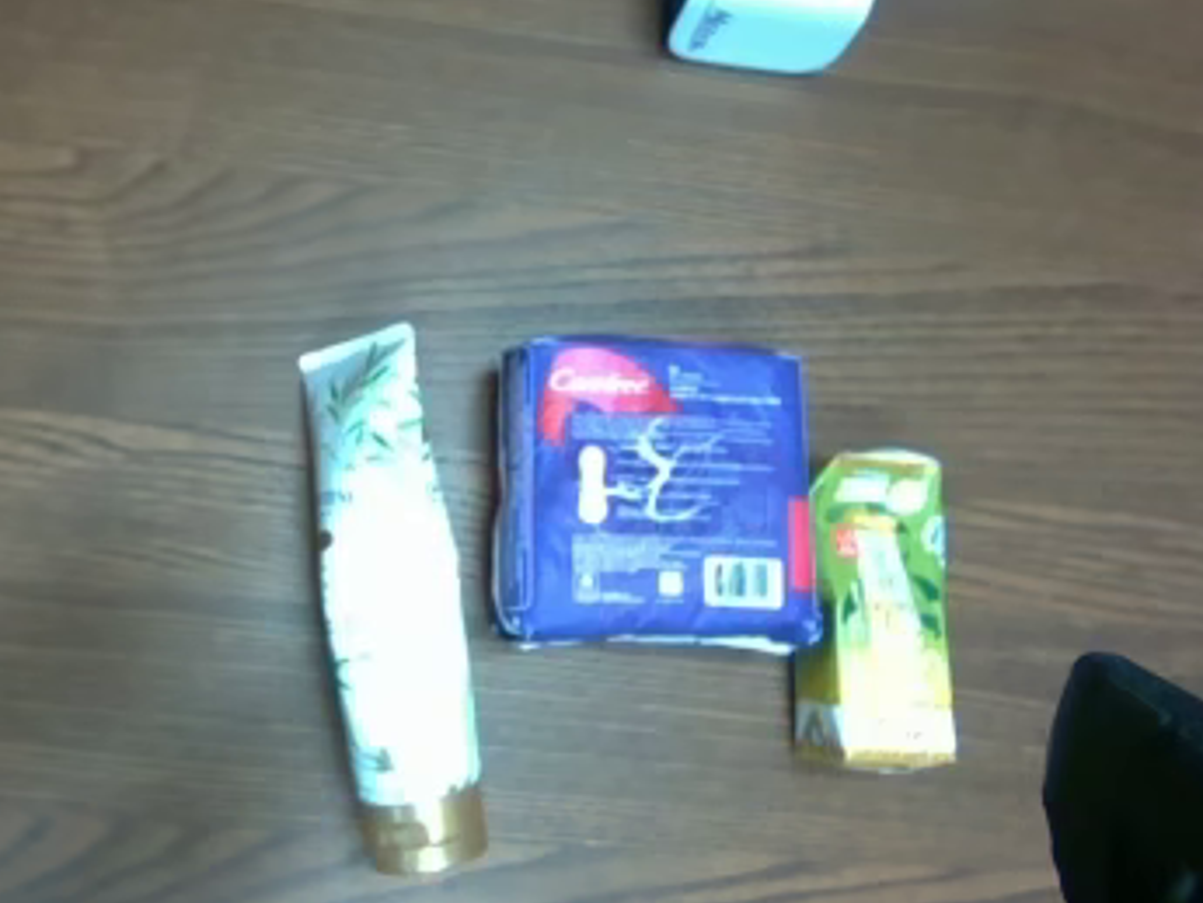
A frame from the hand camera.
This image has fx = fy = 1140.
The actual length of the tube at (381,510) is close to 0.211m.
The true width of the tube at (381,510) is 0.053m.
